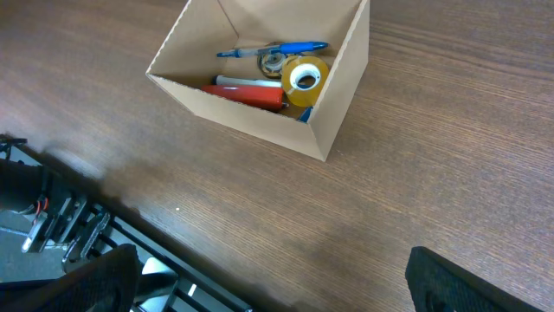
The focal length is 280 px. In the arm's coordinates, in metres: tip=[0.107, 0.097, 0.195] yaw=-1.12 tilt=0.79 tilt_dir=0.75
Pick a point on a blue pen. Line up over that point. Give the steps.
Blue pen: pixel (291, 48)
Going straight down, the gripper lands at: (331, 251)
Offset right in the picture ≈ -0.034 m
Offset up in the picture ≈ 0.233 m
Picture right, in the arm's axes = (cos(yaw), sin(yaw)) = (cos(-1.12), sin(-1.12)) = (0.436, -0.900)
Picture up, in the arm's axes = (-sin(yaw), cos(yaw)) = (0.900, 0.436)
Move = offset right · picture right + offset up · picture up = -0.034 · (0.436, -0.900) + 0.233 · (0.900, 0.436) = (0.195, 0.132) m
Goal = tip + move = (0.107, 0.097) + (0.195, 0.132) = (0.302, 0.229) m
Length of the move = √(0.195² + 0.132²) = 0.235 m
Lined up before the move (within 0.02 m)? 0.235 ≥ 0.02, so no
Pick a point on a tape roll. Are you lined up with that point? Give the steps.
Tape roll: pixel (305, 68)
Going straight down, the gripper lands at: (331, 251)
Offset right in the picture ≈ -0.017 m
Offset up in the picture ≈ 0.198 m
Picture right, in the arm's axes = (cos(yaw), sin(yaw)) = (cos(-1.12), sin(-1.12)) = (0.436, -0.900)
Picture up, in the arm's axes = (-sin(yaw), cos(yaw)) = (0.900, 0.436)
Move = offset right · picture right + offset up · picture up = -0.017 · (0.436, -0.900) + 0.198 · (0.900, 0.436) = (0.171, 0.102) m
Goal = tip + move = (0.107, 0.097) + (0.171, 0.102) = (0.278, 0.199) m
Length of the move = √(0.171² + 0.102²) = 0.199 m
Lined up (within 0.02 m)? 0.199 ≥ 0.02, so no
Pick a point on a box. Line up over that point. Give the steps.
Box: pixel (220, 25)
Going straight down, the gripper lands at: (331, 251)
Offset right in the picture ≈ -0.122 m
Offset up in the picture ≈ 0.273 m
Picture right, in the arm's axes = (cos(yaw), sin(yaw)) = (cos(-1.12), sin(-1.12)) = (0.436, -0.900)
Picture up, in the arm's axes = (-sin(yaw), cos(yaw)) = (0.900, 0.436)
Move = offset right · picture right + offset up · picture up = -0.122 · (0.436, -0.900) + 0.273 · (0.900, 0.436) = (0.193, 0.229) m
Goal = tip + move = (0.107, 0.097) + (0.193, 0.229) = (0.300, 0.326) m
Length of the move = √(0.193² + 0.229²) = 0.299 m
Lined up before the move (within 0.02 m)? 0.299 ≥ 0.02, so no
